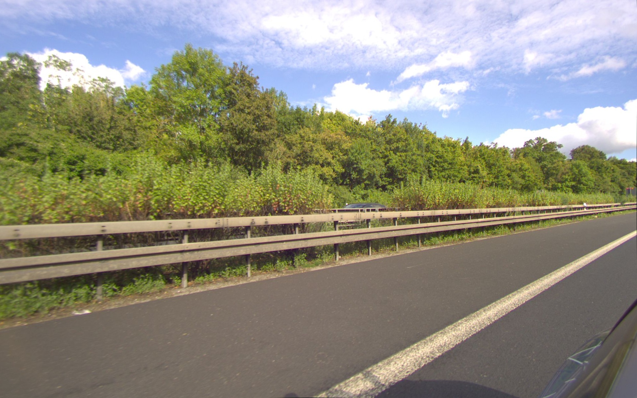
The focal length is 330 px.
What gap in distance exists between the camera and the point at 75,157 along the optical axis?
19.8 metres

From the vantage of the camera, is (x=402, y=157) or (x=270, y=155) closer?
(x=270, y=155)

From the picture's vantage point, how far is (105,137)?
24.7 meters

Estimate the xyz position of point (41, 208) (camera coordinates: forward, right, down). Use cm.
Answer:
(589, -487, 22)

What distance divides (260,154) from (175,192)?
2324 cm

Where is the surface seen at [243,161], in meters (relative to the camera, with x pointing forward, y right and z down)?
(29.35, -6.31, -2.89)

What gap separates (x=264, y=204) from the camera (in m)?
8.12

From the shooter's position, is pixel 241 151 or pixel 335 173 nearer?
pixel 241 151

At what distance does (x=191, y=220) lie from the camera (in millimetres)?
6046

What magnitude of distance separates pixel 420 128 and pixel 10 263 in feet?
168

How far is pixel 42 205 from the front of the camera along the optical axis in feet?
19.3

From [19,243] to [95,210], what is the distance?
0.98 m

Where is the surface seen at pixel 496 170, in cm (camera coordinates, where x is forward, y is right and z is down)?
(5902, 3272, -422)

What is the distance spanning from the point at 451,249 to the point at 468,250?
1.50ft

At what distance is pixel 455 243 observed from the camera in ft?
34.9

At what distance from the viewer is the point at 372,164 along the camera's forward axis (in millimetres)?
37477

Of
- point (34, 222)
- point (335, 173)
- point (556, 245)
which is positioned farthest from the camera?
point (335, 173)

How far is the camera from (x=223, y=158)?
27.2 m

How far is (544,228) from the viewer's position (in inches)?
641

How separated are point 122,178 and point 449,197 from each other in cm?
1105

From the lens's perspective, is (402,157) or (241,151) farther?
(402,157)

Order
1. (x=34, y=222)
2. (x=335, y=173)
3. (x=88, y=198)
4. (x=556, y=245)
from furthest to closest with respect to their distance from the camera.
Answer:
(x=335, y=173) → (x=556, y=245) → (x=88, y=198) → (x=34, y=222)

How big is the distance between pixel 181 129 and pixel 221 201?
746 inches
